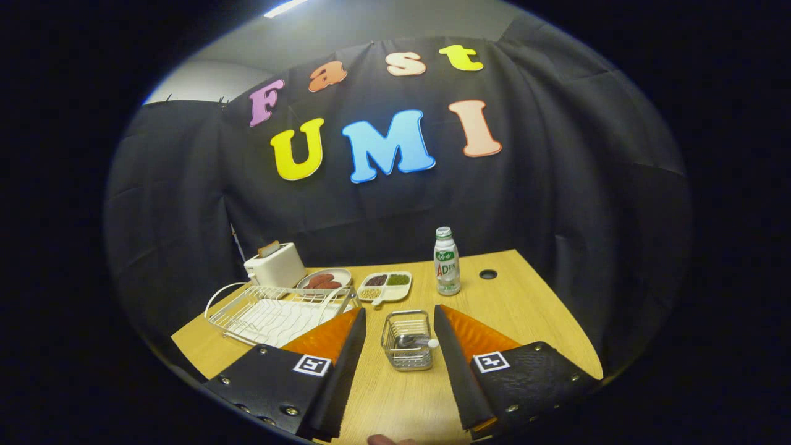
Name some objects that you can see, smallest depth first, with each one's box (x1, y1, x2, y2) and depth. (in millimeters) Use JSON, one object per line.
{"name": "metal wire basket", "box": [381, 310, 436, 371], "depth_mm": 323}
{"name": "white dish rack", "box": [204, 284, 360, 347], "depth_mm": 441}
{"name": "white green bottle", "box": [434, 227, 460, 296], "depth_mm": 463}
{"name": "white divided plate", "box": [357, 271, 412, 302], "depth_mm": 533}
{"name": "white toaster", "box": [244, 243, 307, 288], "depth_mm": 616}
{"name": "white divided plate", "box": [296, 268, 352, 289], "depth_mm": 683}
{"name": "blue letter M", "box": [341, 109, 436, 183], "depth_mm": 712}
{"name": "yellow letter U", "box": [271, 118, 324, 181], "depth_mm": 787}

